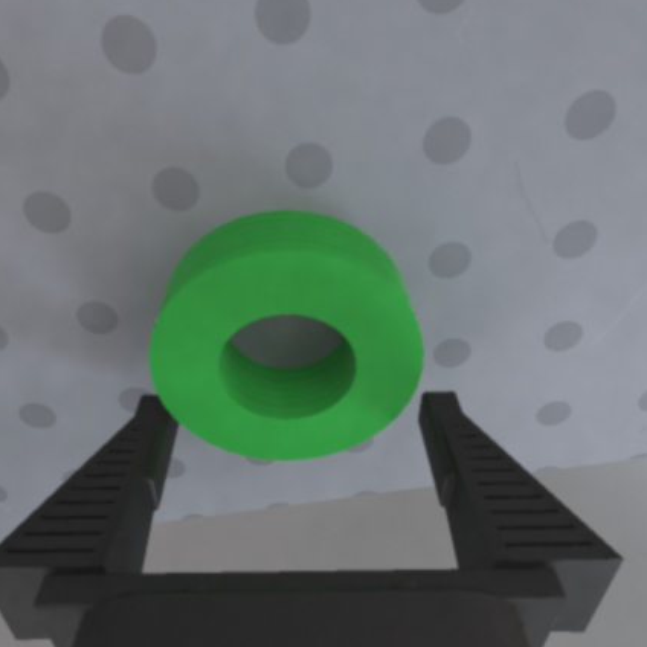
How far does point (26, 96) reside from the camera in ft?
0.341

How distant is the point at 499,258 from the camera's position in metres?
0.134

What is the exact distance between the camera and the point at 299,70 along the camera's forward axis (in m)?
0.105

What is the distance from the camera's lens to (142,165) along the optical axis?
11.4 cm

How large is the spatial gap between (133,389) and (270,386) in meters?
0.040

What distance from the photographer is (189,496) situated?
0.596 feet

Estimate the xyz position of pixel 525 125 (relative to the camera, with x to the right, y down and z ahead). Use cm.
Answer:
(4.3, -4.2, 11.5)

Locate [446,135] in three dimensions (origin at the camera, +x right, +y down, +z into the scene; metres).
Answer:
(0.026, -0.040, 0.115)

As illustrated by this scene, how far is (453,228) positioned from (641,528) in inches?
5.98

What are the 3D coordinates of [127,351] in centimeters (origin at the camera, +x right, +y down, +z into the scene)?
(-5.2, 0.7, 14.4)

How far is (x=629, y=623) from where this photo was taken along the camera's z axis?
25.2 centimetres

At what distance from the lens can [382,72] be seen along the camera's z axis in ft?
0.348

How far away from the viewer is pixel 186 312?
0.114 meters

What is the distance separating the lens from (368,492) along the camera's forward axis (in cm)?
18.6
